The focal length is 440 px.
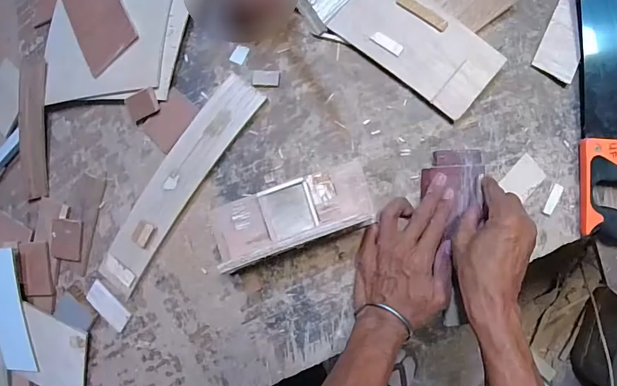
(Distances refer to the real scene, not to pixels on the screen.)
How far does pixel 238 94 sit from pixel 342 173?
0.487 feet

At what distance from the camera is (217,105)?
47.9 centimetres

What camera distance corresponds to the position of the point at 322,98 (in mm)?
484

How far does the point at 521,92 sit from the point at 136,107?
451mm

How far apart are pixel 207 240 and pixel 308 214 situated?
121 mm

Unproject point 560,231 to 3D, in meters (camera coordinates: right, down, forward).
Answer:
(0.303, 0.039, 0.465)

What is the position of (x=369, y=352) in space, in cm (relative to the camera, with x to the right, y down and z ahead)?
(5.5, 15.0, 39.1)

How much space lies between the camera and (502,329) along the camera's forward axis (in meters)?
0.343

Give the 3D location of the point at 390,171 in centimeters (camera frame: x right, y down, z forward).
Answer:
(9.0, -2.4, 48.0)

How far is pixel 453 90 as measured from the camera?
0.463 metres

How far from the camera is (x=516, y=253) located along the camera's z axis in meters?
0.363

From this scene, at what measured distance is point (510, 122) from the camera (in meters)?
0.473

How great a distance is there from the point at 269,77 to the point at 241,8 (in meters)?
0.102

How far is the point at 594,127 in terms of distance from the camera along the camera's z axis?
0.447 m

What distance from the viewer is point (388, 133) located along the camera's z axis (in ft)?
1.580

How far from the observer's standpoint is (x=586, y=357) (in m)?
0.992

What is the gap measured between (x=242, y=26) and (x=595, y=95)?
430mm

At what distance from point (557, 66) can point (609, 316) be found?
840 millimetres
